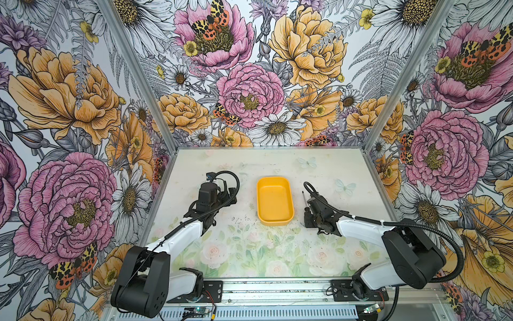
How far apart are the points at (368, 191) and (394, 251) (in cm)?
63.5
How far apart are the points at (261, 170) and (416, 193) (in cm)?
72.7
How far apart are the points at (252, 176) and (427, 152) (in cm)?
78.6
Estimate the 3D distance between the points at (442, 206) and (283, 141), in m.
0.80
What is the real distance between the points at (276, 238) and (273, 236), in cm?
1.4
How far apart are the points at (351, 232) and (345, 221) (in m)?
0.03
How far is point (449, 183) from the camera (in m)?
0.73
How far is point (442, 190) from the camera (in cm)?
75.9
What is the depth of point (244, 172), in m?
1.12
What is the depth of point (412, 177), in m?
0.91
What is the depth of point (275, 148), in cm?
127.8
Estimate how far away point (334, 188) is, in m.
1.06
